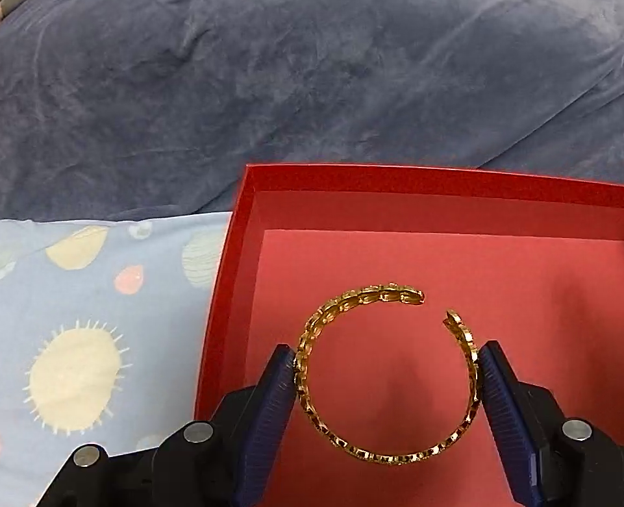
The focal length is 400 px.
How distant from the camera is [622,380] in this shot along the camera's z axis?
0.158 m

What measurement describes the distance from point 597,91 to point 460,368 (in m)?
0.582

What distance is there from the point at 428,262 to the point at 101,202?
76.3cm

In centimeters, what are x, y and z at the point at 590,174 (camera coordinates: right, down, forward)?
(47.5, -14.0, 56.6)

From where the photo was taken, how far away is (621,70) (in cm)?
45.6

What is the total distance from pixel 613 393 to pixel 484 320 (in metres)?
0.083

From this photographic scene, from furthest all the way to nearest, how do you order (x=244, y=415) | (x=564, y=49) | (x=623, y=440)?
(x=564, y=49)
(x=623, y=440)
(x=244, y=415)

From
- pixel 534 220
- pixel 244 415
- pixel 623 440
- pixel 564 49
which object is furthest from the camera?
pixel 564 49

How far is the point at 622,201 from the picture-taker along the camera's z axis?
0.179m

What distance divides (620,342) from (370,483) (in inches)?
6.08

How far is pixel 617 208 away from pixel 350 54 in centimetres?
44.7

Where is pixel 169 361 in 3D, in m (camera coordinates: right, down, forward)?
(-0.072, 0.052, 0.187)

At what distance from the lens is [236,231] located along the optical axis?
0.175 m

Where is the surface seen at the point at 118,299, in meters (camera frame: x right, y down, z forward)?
(-0.110, 0.025, 0.206)

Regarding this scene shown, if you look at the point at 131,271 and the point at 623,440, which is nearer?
the point at 623,440

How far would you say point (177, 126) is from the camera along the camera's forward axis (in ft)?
2.106

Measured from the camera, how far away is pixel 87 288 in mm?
210

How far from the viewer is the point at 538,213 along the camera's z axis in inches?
7.72

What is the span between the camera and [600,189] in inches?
6.88

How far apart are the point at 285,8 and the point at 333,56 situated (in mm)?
102

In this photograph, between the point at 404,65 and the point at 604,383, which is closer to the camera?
the point at 604,383

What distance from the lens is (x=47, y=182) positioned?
0.733 metres

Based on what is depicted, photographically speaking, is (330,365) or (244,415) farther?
(330,365)
